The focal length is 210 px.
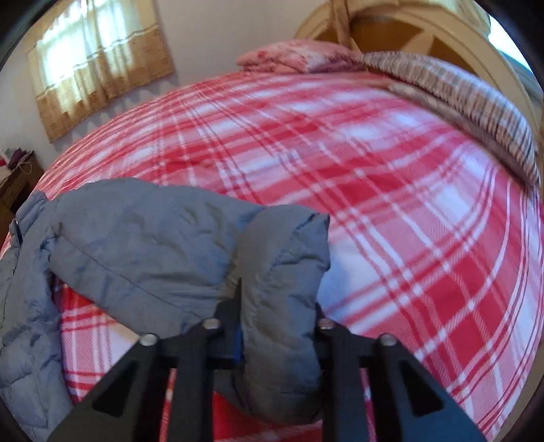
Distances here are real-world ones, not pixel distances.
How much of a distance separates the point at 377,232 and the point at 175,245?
158mm

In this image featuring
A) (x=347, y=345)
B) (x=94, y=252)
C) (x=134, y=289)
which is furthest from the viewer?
(x=94, y=252)

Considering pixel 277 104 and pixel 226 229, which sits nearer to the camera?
pixel 226 229

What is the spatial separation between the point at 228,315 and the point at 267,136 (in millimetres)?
263

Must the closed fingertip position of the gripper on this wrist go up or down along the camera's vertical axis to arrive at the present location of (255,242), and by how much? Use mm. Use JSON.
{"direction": "up", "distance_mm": 31}

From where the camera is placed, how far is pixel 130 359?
0.172 ft

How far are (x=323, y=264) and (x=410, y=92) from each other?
1.913 feet

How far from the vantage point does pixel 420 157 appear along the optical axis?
8.25 inches

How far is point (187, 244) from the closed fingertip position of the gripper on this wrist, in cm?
7.0

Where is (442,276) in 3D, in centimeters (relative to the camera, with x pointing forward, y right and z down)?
(11.1, 13.2, 3.3)

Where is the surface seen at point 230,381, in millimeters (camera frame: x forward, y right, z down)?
(89, -18, 80)

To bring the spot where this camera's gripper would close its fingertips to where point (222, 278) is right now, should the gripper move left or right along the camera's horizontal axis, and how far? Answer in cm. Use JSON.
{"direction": "left", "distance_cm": 2.9}

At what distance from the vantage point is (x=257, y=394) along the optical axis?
6.6 cm

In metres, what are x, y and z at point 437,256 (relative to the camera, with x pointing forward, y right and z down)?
(0.122, 0.136, 0.019)

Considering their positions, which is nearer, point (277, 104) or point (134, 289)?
point (134, 289)

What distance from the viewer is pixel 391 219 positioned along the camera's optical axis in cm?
15.3

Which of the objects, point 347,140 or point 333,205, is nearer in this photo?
point 333,205

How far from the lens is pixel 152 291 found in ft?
0.423

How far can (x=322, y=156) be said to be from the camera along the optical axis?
8.98 inches

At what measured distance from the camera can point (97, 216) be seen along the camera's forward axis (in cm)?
17.6

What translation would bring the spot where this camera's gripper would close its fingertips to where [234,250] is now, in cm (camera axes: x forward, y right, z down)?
(1.6, -2.3, -2.4)

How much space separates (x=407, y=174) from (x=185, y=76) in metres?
2.138

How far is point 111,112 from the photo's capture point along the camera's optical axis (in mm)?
1380

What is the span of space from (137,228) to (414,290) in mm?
233

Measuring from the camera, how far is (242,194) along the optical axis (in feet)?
0.662

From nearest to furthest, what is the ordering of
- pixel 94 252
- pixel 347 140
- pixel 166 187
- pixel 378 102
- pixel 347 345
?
pixel 347 345 < pixel 94 252 < pixel 166 187 < pixel 347 140 < pixel 378 102

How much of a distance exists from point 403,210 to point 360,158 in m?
0.089
